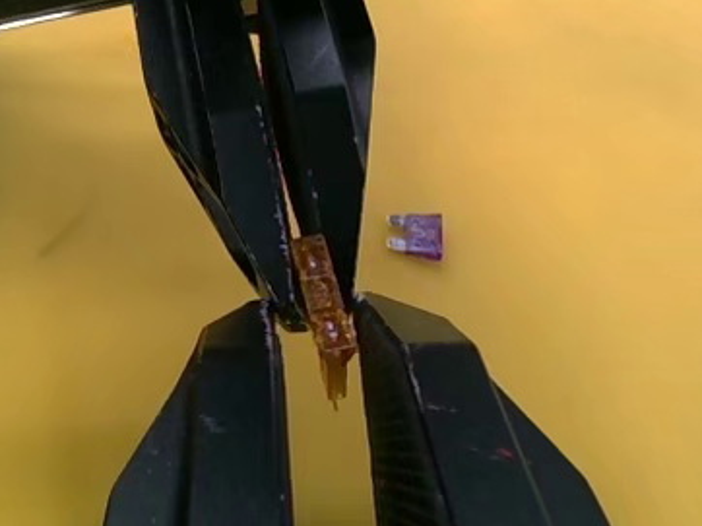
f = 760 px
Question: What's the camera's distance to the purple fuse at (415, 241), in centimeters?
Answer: Around 25.5 cm.

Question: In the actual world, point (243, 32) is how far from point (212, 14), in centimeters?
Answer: Around 0.7 cm.

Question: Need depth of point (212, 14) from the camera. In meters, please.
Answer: Around 0.117 m.

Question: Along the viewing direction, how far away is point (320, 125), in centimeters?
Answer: Around 10.8 cm.

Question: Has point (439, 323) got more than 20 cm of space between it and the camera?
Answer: No.

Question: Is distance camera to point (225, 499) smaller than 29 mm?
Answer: No.

